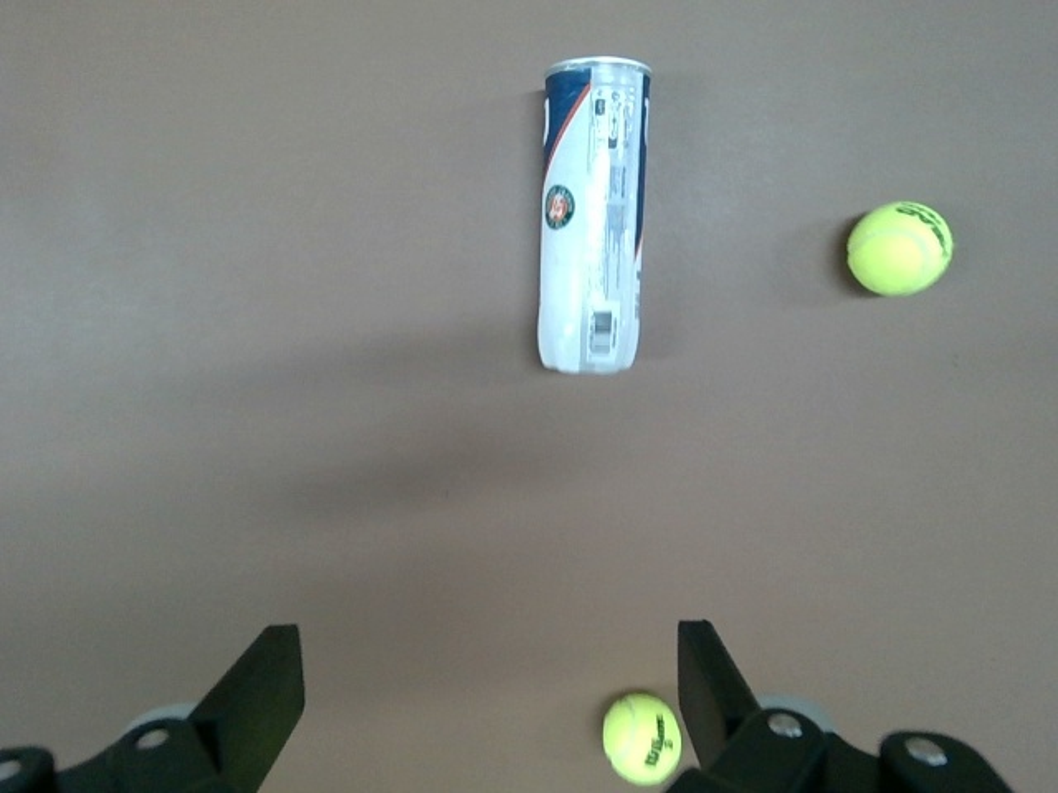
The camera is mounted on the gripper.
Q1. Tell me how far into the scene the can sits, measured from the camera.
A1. I'd estimate 42.0 centimeters.

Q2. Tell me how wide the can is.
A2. I'd put it at 7.1 centimeters.

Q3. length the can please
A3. Maybe 20.8 centimeters.

